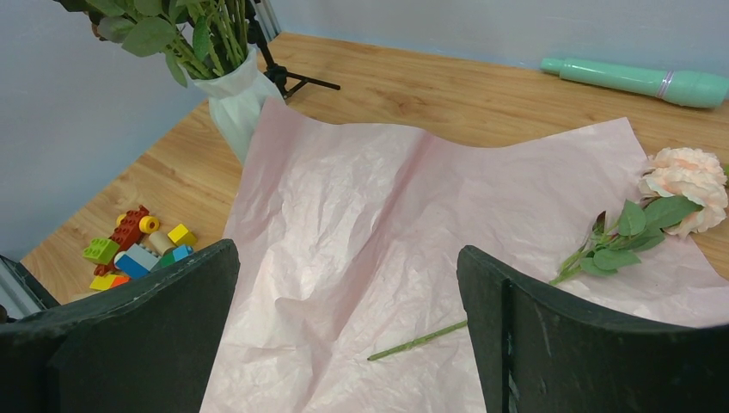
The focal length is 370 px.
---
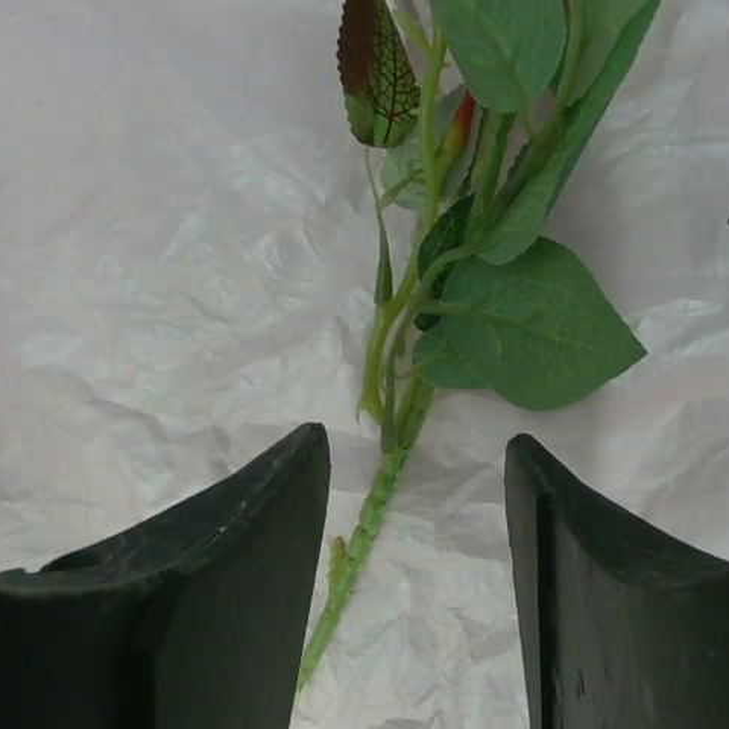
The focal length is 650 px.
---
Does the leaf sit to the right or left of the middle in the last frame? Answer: Right.
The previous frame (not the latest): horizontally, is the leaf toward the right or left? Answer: Left.
